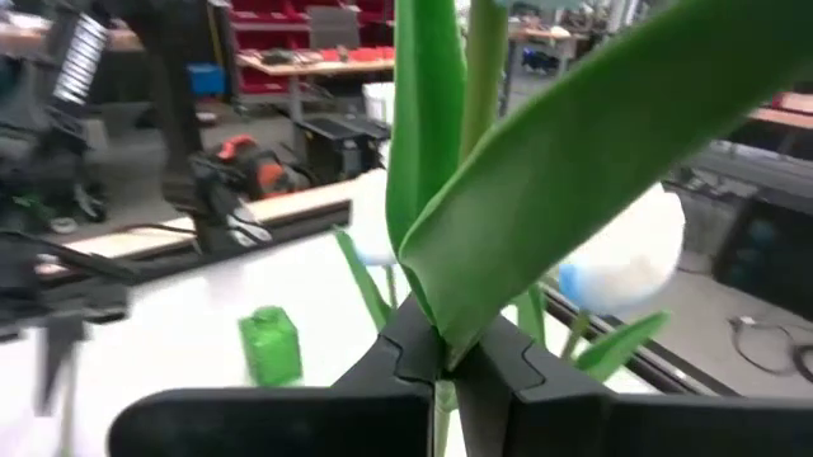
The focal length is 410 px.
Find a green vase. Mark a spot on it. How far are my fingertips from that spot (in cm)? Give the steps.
Where the fingertips would meet: pixel (448, 300), depth ≈ 10.9 cm
Green vase: pixel (269, 335), depth ≈ 43.9 cm
Forward = object depth − fingertip depth = 43.9 − 10.9 = 33.0 cm
Right of the fingertips ≈ -15.9 cm
Down from the fingertips ≈ 9.4 cm
Straight-line distance = √(forward² + right² + down²) = √(33.0² + (-15.9)² + 9.4²) = 37.8 cm
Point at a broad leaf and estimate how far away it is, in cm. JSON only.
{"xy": [670, 84], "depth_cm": 4.2}
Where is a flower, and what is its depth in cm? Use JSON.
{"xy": [369, 216], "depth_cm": 19.6}
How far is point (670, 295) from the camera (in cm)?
210.4
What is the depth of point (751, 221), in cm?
208.2
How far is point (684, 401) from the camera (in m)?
0.035
